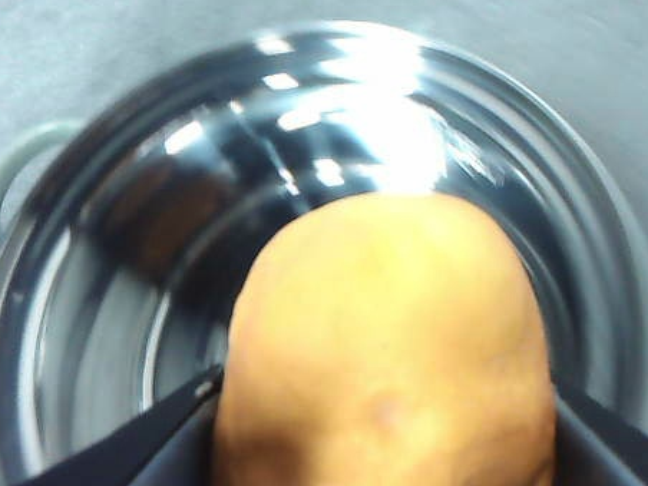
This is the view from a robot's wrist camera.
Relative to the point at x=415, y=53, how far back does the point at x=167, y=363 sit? 74 millimetres
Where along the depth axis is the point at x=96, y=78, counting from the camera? 462 millimetres
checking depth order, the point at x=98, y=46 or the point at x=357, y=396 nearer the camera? the point at x=357, y=396
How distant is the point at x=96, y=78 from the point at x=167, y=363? 237 millimetres
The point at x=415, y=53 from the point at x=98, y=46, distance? 304 millimetres
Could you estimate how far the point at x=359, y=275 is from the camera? 93 millimetres
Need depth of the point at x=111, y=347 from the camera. 292 millimetres
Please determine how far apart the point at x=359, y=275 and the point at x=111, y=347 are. 225 millimetres
